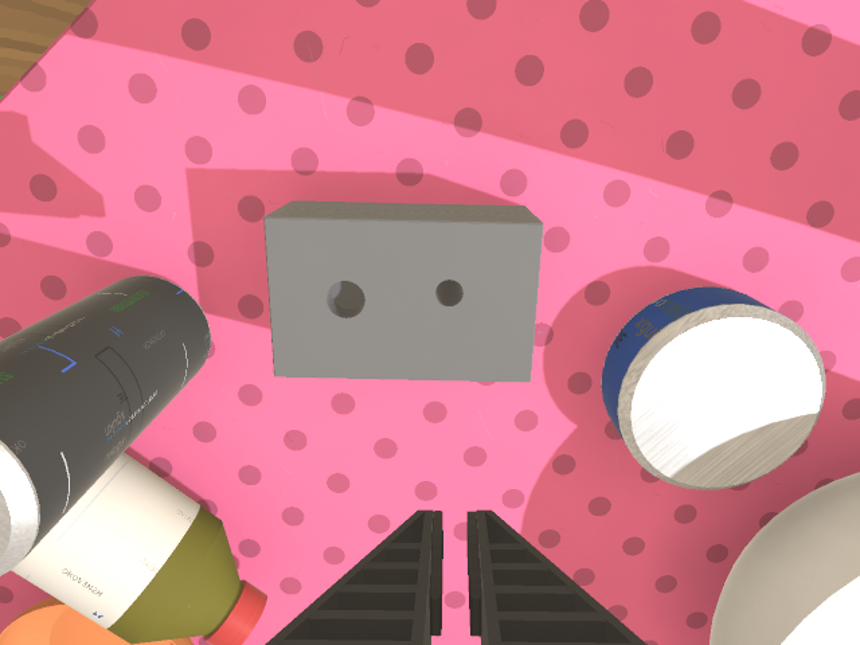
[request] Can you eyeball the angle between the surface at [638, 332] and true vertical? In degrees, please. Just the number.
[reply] 0
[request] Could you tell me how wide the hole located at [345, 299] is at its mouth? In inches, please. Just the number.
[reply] 0.6
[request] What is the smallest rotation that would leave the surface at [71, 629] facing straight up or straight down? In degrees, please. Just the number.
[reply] 0
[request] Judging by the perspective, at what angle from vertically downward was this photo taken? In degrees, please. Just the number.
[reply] 19
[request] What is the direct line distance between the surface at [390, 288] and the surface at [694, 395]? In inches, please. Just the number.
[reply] 5.2
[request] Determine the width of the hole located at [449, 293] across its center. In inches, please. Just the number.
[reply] 0.4
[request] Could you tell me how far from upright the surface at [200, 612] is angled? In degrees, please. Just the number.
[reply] 46
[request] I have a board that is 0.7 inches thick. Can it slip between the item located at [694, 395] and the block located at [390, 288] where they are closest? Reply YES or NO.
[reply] YES
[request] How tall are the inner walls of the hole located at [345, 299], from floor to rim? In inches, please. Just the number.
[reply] 0.4
